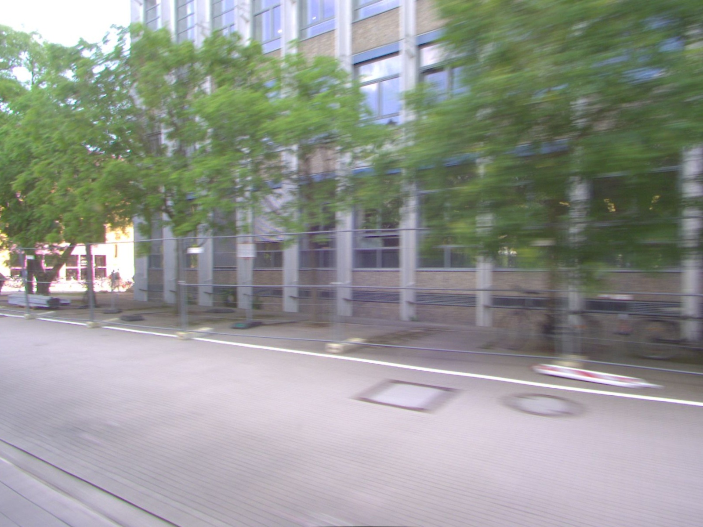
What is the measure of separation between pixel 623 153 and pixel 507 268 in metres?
9.25

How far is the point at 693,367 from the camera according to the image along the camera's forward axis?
6094mm

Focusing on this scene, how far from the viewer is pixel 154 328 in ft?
33.1

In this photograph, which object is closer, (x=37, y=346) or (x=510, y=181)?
(x=510, y=181)

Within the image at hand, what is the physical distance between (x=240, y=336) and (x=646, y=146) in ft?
23.9

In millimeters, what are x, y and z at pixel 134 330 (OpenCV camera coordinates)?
(-4843, 1447, 9772)

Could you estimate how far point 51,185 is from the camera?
11433 mm

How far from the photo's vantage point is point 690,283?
433 inches

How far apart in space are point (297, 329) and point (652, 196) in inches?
281

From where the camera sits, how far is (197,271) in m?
21.9

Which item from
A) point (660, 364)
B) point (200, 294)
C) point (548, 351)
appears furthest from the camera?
point (200, 294)

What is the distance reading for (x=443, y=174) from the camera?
232 inches

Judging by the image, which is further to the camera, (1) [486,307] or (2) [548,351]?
(1) [486,307]

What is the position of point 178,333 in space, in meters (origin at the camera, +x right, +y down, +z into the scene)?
(-3.46, 1.36, 8.73)

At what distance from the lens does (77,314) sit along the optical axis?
504 inches

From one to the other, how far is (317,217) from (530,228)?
4.75 metres

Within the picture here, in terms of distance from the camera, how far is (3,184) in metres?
14.3

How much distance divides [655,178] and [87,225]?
13.5 m

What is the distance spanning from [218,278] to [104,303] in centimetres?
531

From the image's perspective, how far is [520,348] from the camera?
7.84 meters

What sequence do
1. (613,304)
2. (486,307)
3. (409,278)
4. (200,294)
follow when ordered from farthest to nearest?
1. (200,294)
2. (409,278)
3. (486,307)
4. (613,304)

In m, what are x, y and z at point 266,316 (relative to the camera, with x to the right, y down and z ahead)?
(-2.45, 1.49, 12.56)

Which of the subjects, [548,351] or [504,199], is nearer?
[504,199]
